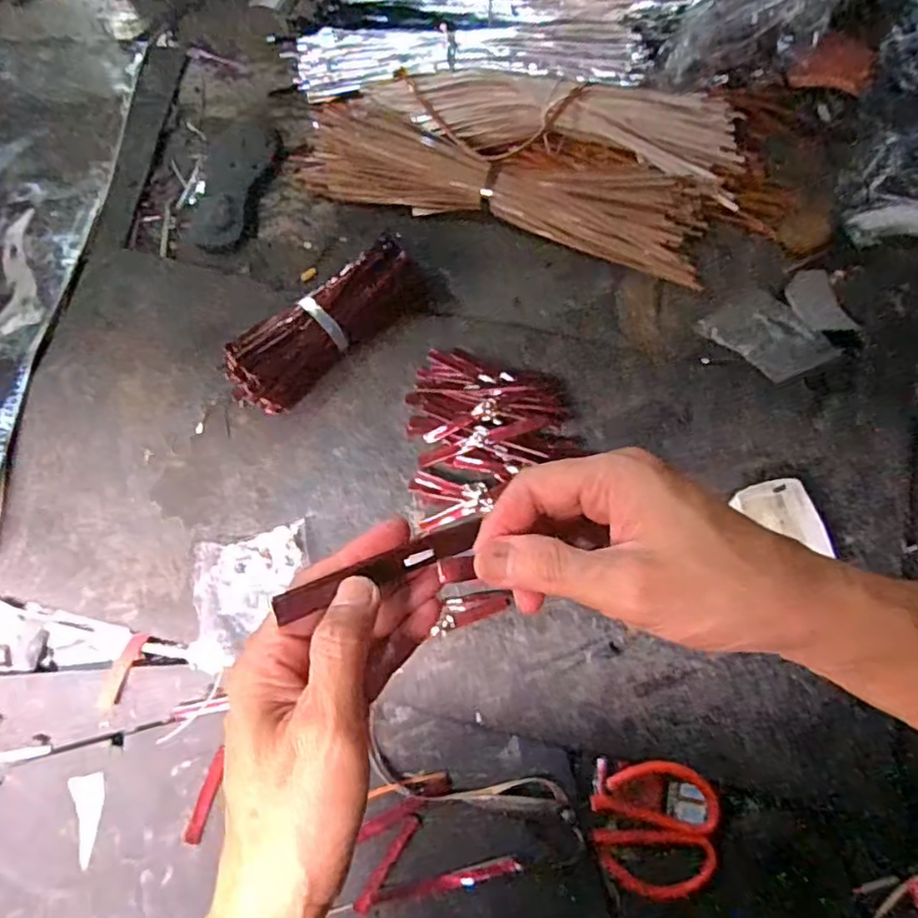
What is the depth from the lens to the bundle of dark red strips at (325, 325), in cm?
76.8
